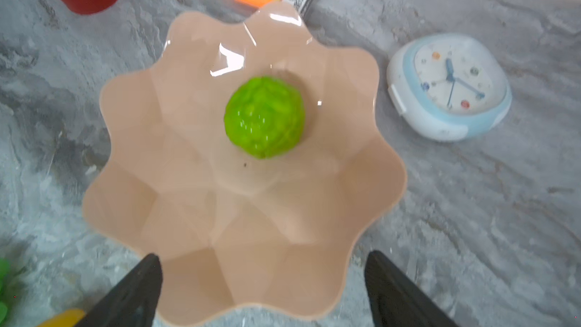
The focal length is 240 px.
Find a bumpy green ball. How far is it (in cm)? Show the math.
Location: (264, 110)
Endpoints: (246, 152), (285, 82)
Size in the image = √((285 − 246)² + (152 − 82)²) = 80 px
True size ≈ 6.2 cm
Distance = focal length × true size / size in the image = 240 × 6.2 / 80 = 18.6 cm
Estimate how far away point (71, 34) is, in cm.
32.7
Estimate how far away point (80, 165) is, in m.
0.265
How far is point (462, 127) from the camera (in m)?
0.215
